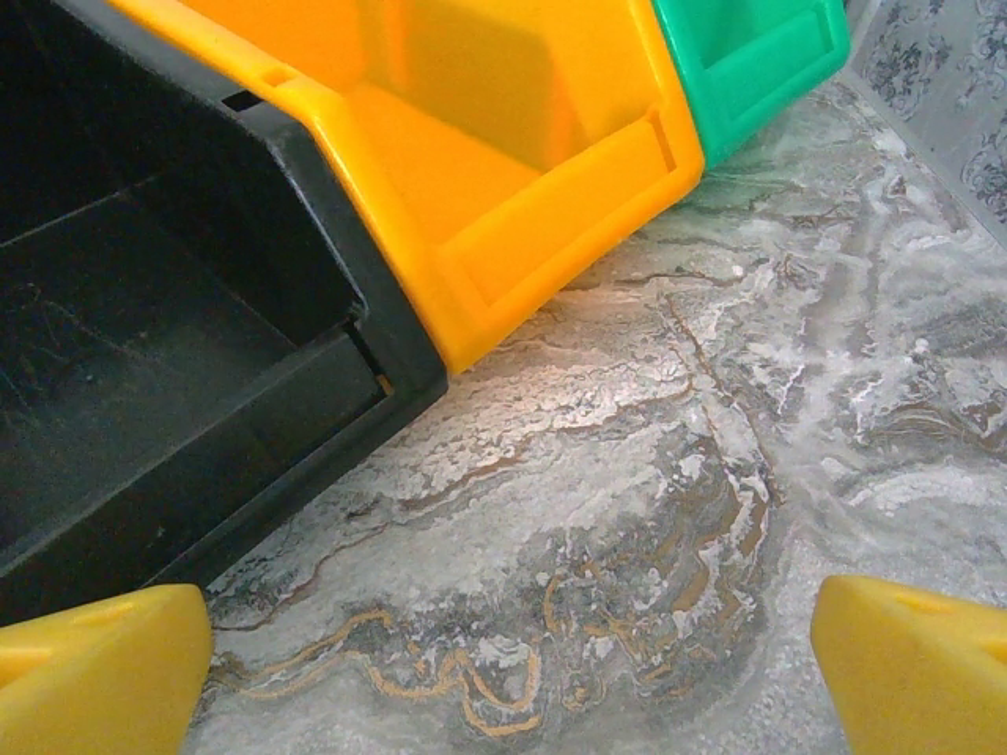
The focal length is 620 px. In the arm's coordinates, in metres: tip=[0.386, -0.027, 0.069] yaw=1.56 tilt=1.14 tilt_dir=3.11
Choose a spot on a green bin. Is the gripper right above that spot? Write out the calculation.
Green bin: pixel (749, 55)
Going straight down, the gripper lands at: (505, 695)
Error right in the image ≈ 0.090 m
Error up in the image ≈ 0.198 m
Image right, in the arm's axes = (cos(yaw), sin(yaw)) = (cos(1.56), sin(1.56)) = (0.011, 1.000)
Image up, in the arm's axes = (-sin(yaw), cos(yaw)) = (-1.000, 0.011)
Move = error right × image right + error up × image up = 0.090 × (0.011, 1.000) + 0.198 × (-1.000, 0.011) = (-0.197, 0.092) m
Goal = tip + move = (0.386, -0.027) + (-0.197, 0.092) = (0.189, 0.065) m
Distance to move = √((-0.197)² + 0.092²) = 0.217 m
Lined up (within 0.02 m)? 0.217 ≥ 0.02, so no
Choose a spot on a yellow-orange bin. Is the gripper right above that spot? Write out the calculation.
Yellow-orange bin: pixel (501, 137)
Going straight down, the gripper lands at: (505, 695)
Error right in the image ≈ 0.001 m
Error up in the image ≈ 0.203 m
Image right, in the arm's axes = (cos(yaw), sin(yaw)) = (cos(1.56), sin(1.56)) = (0.011, 1.000)
Image up, in the arm's axes = (-sin(yaw), cos(yaw)) = (-1.000, 0.011)
Move = error right × image right + error up × image up = 0.001 × (0.011, 1.000) + 0.203 × (-1.000, 0.011) = (-0.203, 0.003) m
Goal = tip + move = (0.386, -0.027) + (-0.203, 0.003) = (0.183, -0.024) m
Distance to move = √((-0.203)² + 0.003²) = 0.203 m
Lined up (within 0.02 m)? 0.203 ≥ 0.02, so no
